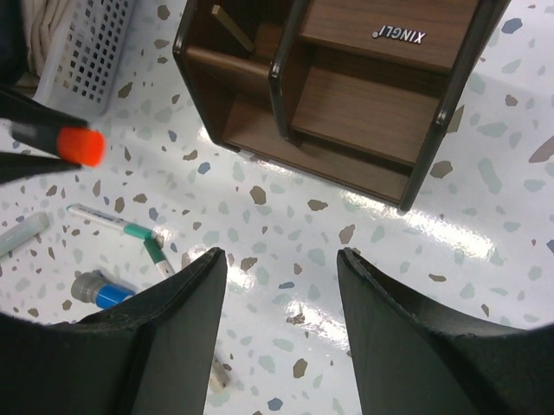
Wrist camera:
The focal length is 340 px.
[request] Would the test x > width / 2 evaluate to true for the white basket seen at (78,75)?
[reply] no
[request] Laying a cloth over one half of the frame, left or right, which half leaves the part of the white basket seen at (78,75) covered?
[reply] left
